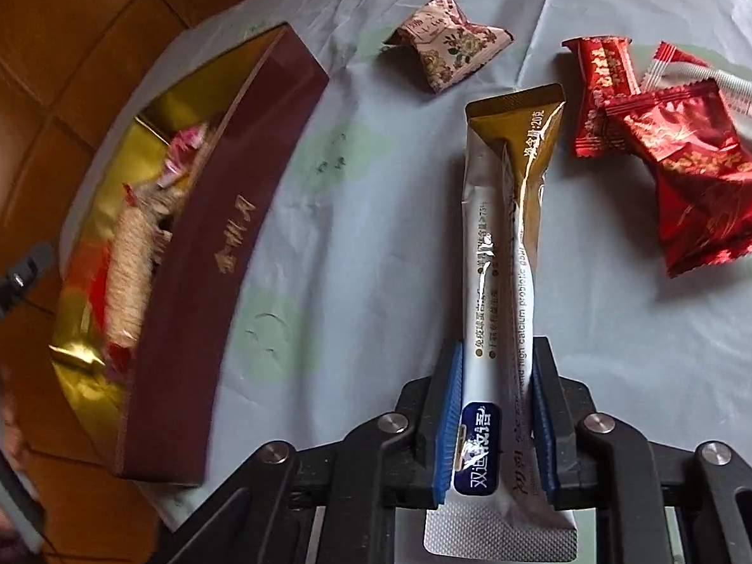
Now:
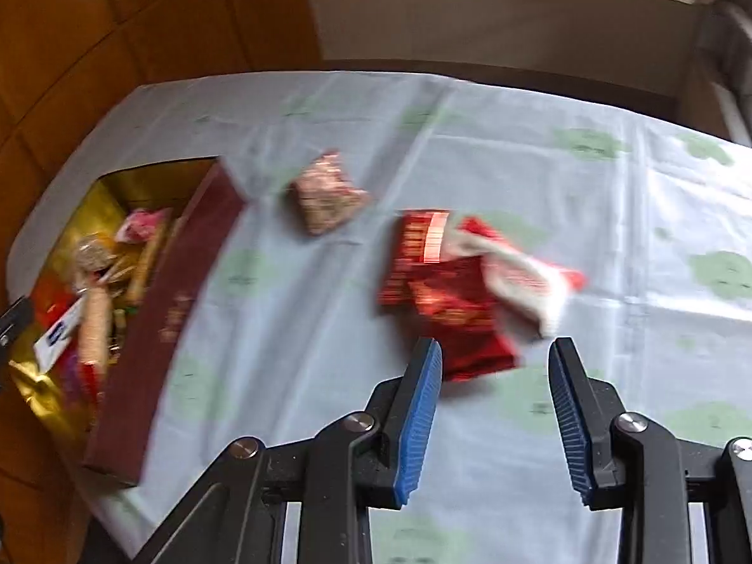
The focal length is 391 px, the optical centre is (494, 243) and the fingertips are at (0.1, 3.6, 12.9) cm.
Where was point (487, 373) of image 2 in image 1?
out of view
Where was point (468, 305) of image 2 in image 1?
[711, 147]
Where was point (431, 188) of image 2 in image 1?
[590, 23]
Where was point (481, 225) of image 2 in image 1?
[684, 53]
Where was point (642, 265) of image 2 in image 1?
out of view
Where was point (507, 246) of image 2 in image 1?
[732, 75]
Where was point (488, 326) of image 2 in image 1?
[751, 173]
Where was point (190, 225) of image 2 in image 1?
[245, 114]
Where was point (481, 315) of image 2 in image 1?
[738, 160]
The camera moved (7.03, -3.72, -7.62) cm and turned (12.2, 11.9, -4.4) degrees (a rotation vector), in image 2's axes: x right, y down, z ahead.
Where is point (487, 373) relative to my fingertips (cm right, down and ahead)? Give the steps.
Match in image 1: out of view, so can't triangulate
Depth by eye ≈ 20.2 cm
Right of the camera ≈ -0.3 cm
Down from the camera ≈ 7.0 cm
Offset = (right, down, depth) − fingertips = (-0.3, 7.0, 20.2) − (0.1, 3.6, 12.9) = (-0.4, 3.4, 7.3) cm
Between the fingers? no
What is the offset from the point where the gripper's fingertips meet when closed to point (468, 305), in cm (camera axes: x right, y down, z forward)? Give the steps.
Match in image 1: (711, 147)
Lens distortion: too large to triangulate
Depth by eye ≈ 22.1 cm
Right of the camera = (x − centre x) × depth / focal length = (468 − 494) × 22.1 / 391 = -1.5 cm
Down from the camera = (y − centre y) × depth / focal length = (305 − 243) × 22.1 / 391 = 3.5 cm
Offset = (right, down, depth) − fingertips = (-1.5, 3.5, 22.1) − (0.1, 3.6, 12.9) = (-1.6, -0.1, 9.2) cm
Between the fingers? no
